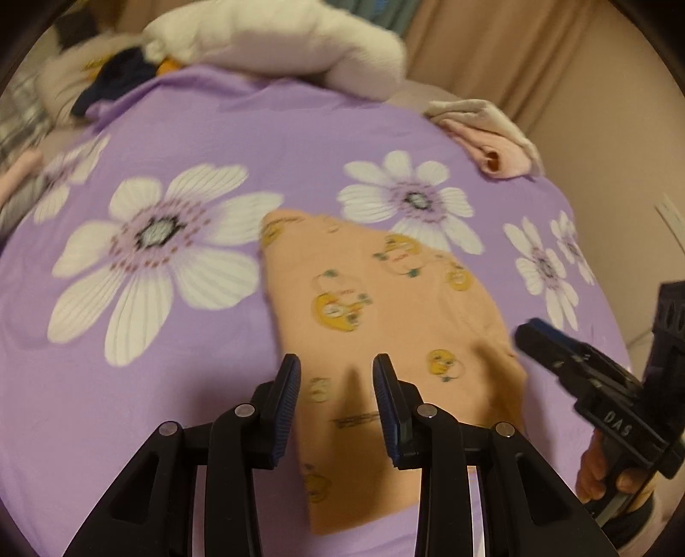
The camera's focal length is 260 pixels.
Q: Given pixel x=149, y=279 and pixel x=563, y=226, return the one farther from the camera.
A: Pixel x=563, y=226.
Q: Could you estimate how far the small peach garment at x=377, y=317 is from the camera in millimetres?
A: 179 mm.
Q: Out of pixel x=157, y=116 and the purple flowered bedsheet at x=180, y=411, which is closer in?
A: The purple flowered bedsheet at x=180, y=411.
